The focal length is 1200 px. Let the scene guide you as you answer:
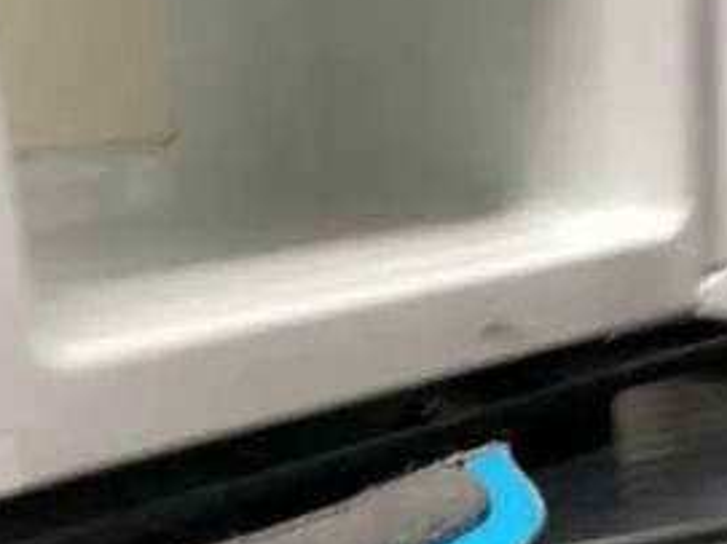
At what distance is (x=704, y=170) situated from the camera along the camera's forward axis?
19.18 inches

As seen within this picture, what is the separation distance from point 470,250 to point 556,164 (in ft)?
0.31

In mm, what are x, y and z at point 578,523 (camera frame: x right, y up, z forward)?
(68, -80, 380)

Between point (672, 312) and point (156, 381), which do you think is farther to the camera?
point (672, 312)

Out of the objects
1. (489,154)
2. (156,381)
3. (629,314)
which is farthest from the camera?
(489,154)

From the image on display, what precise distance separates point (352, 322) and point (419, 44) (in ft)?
0.87

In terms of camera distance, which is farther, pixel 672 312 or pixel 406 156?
pixel 406 156

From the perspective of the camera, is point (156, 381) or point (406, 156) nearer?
point (156, 381)

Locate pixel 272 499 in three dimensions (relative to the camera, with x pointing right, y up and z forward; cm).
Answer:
(-2.9, -7.1, 37.3)

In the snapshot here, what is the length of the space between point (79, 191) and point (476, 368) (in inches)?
11.41

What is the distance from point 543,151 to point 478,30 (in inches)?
2.77

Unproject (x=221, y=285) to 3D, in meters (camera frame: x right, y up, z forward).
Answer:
(-0.052, -0.005, 0.442)

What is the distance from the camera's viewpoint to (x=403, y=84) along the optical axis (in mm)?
635

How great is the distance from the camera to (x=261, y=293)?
40.9 cm

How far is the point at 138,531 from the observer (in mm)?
346

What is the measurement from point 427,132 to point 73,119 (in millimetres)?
183

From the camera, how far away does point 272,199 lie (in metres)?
0.69

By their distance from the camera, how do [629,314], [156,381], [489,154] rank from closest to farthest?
[156,381] → [629,314] → [489,154]

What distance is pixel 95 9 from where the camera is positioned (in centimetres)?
62.8

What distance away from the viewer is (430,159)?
62.7 centimetres

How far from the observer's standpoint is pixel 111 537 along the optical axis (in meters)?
0.34

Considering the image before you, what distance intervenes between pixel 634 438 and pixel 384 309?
125 millimetres

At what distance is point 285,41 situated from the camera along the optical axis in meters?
0.69
